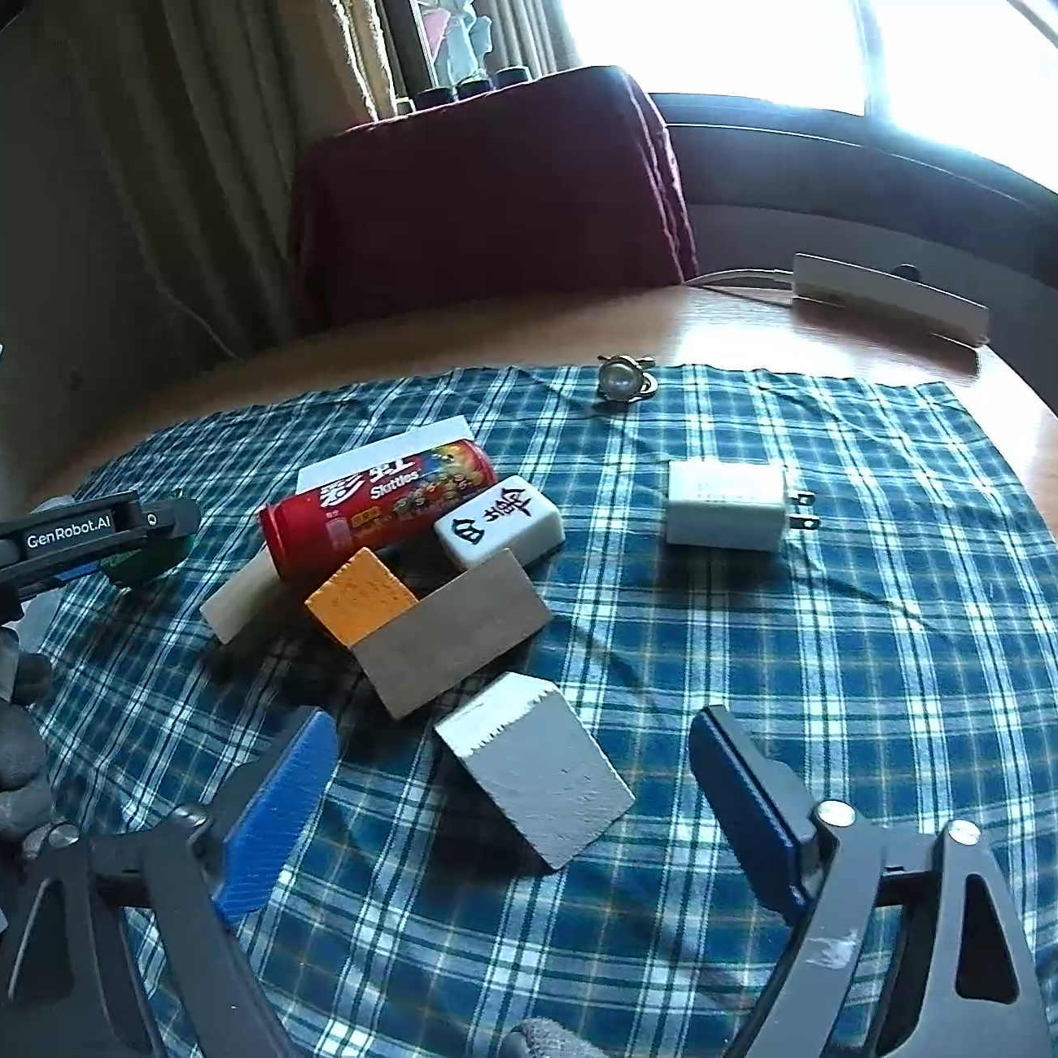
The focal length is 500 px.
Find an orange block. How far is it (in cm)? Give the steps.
Location: (360, 596)
Edges: (329, 631), (391, 573)
Size in the image = √((391 - 329)² + (631 - 573)²) = 85 px
Physical size ≈ 2.9 cm
Distance from the camera = focal length × physical size / size in the image = 500 × 2.9 / 85 = 17.1 cm
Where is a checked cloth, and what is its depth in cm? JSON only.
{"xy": [912, 655], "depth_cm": 12.8}
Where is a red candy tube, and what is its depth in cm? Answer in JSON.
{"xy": [383, 504], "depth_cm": 17.5}
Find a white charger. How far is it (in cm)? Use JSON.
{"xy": [718, 504], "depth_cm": 16.1}
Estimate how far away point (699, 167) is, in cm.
43.0
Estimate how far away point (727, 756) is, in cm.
8.6
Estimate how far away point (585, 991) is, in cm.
8.9
